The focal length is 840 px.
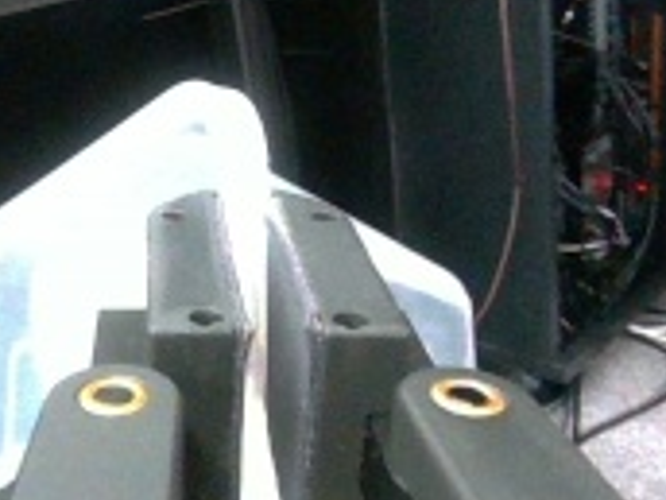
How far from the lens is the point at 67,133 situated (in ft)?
4.706

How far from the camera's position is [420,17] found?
1.617m

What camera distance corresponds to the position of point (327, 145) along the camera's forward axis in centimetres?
169.3

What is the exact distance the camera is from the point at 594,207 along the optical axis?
79.79 inches

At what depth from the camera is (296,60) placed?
1.647 m

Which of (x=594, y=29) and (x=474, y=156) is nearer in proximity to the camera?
(x=474, y=156)

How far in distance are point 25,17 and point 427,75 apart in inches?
29.80

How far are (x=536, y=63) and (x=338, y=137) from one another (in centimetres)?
37.1

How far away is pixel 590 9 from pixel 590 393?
2.845 feet

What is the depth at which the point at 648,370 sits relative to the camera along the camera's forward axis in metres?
2.040

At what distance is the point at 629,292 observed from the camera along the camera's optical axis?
211.3 cm

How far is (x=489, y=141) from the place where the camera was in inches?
64.57

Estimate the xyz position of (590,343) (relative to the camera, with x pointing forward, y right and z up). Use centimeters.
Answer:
(198.2, 54.1, -20.0)

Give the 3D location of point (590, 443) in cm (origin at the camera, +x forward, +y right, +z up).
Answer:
(181.4, 49.4, -38.2)

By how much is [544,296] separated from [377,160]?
43.6 centimetres

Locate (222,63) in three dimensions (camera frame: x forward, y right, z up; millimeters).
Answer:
(1625, -216, 362)

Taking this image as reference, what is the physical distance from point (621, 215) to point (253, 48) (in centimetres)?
104.0

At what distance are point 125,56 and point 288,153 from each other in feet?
1.284

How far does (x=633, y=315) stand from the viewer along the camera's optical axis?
6.939 feet

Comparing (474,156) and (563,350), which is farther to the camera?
(563,350)
